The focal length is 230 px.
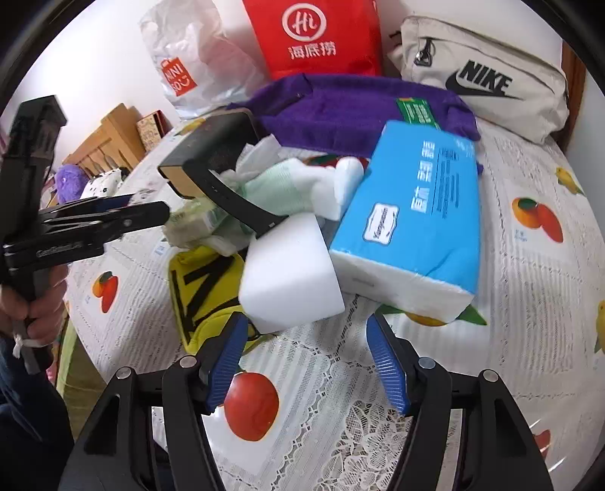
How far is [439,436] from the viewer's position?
4.0cm

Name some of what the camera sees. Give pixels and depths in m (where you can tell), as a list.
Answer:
- black strap (235, 199): 0.183 m
- fruit-pattern tabletop (529, 286)
- blue tissue pack (414, 223): 0.119 m
- pale green glove (281, 188): 0.200 m

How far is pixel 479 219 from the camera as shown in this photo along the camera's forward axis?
114 mm

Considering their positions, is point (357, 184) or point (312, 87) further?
point (312, 87)

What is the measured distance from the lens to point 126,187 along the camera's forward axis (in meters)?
0.364

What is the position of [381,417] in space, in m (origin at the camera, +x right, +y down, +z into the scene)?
(0.047, 0.103, 0.118)

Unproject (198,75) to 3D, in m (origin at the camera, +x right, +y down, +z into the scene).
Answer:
(-0.220, -0.366, 0.323)

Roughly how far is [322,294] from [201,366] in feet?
0.220

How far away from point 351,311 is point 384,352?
0.070 meters

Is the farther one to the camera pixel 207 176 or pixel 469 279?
pixel 207 176

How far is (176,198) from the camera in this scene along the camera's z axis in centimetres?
28.2

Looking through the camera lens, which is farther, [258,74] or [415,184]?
[258,74]

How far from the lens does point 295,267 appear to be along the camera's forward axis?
119 mm

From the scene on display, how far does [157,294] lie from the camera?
8.05 inches

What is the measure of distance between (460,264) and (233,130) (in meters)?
0.267

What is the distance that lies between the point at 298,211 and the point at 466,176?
0.137 metres

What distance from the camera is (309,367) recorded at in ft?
0.476

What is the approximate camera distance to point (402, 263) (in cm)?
11.1
